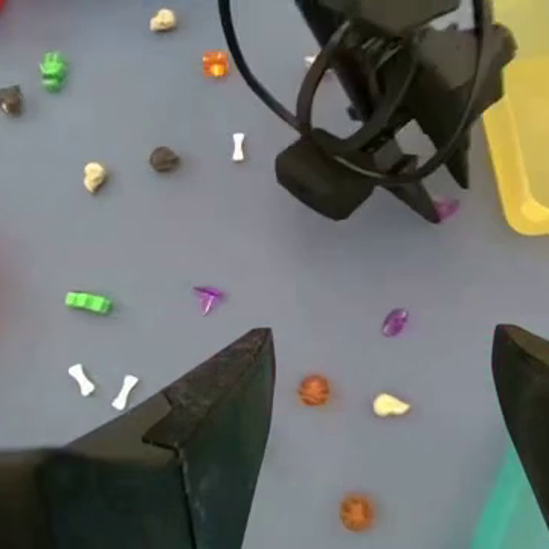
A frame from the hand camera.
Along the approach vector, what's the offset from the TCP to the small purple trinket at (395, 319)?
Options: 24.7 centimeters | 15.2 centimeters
24.7 centimeters
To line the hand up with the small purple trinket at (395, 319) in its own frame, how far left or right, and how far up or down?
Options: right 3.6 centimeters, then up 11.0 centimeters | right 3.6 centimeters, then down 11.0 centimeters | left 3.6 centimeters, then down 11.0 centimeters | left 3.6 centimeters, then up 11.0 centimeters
right 3.6 centimeters, then down 11.0 centimeters
